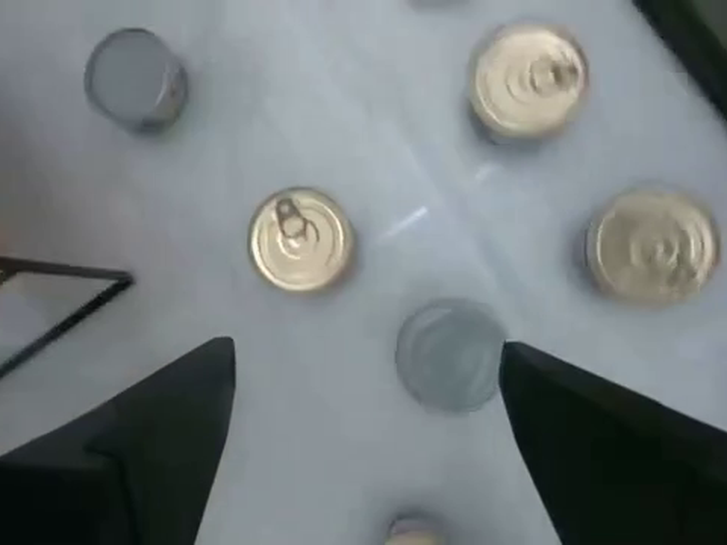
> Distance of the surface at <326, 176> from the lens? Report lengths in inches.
17.1
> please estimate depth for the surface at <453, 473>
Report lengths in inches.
16.2
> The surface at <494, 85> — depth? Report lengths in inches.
15.0
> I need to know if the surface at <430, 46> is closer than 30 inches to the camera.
yes
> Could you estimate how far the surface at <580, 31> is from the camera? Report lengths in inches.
16.5
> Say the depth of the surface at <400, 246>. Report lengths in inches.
16.7
